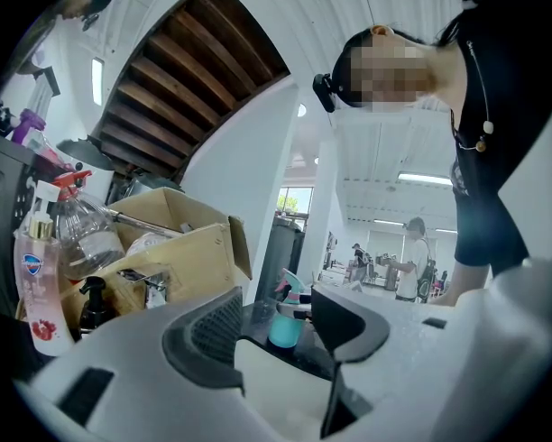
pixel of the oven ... Not visible
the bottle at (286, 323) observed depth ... 28.6 cm
